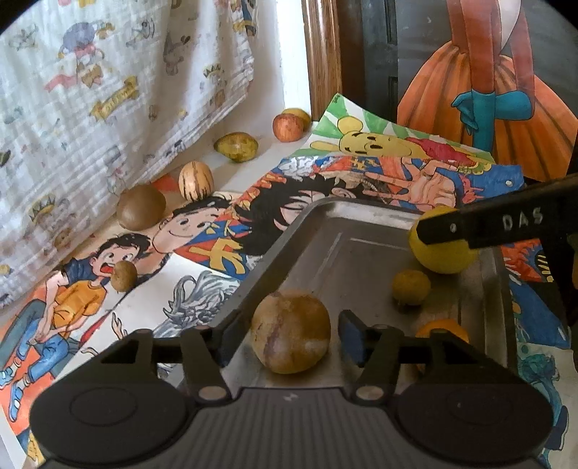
If the camera panned left, would the hanging patterned cloth at column 108, row 90's distance from the centre of the view grow?

No.

In a smallest-to-largest lineup, would putting the small yellowish fruit at column 412, row 286 after the striped pale fruit at column 195, row 180 be a mistake?

Yes.

If the brown mottled fruit at column 290, row 331 is ranked as less distant from the camera than the red apple, is that ranking wrong or correct?

Correct.

In a horizontally flipped copy of this photo, which side of the red apple would the small yellowish fruit at column 412, row 286 be on: left or right?

Left.

Which direction, left or right from the camera's perspective, does the small yellowish fruit at column 412, row 286 travel if someone pushes it directly toward the brown mottled fruit at column 290, row 331?

Left.

In a list sorted by decreasing x-coordinate, would an object exactly at the image centre come after or before the hanging patterned cloth at column 108, row 90?

Before.

